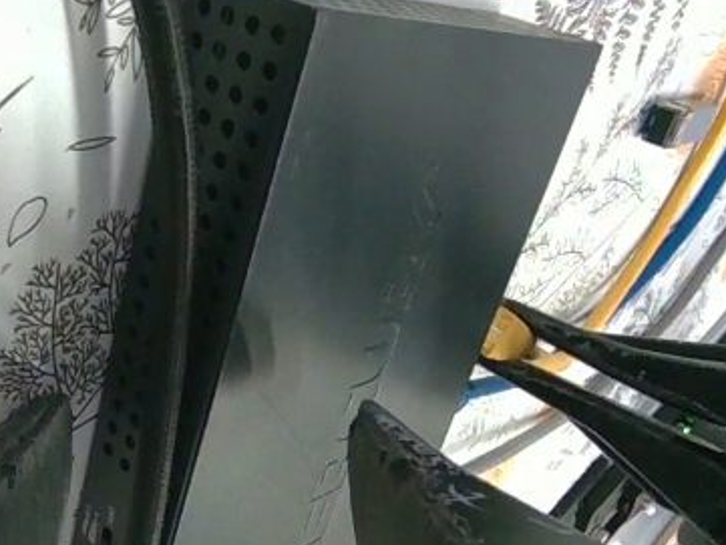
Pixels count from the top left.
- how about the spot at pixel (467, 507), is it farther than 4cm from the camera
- yep
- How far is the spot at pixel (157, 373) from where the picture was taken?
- The spot at pixel (157, 373) sits about 13.7cm away.
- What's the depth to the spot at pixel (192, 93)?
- The spot at pixel (192, 93) sits about 12.4cm away.
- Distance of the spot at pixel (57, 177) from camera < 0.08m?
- nope
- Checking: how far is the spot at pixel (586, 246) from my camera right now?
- 32.9cm, roughly.
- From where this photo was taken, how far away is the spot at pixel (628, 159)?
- Somewhere near 32.1cm.
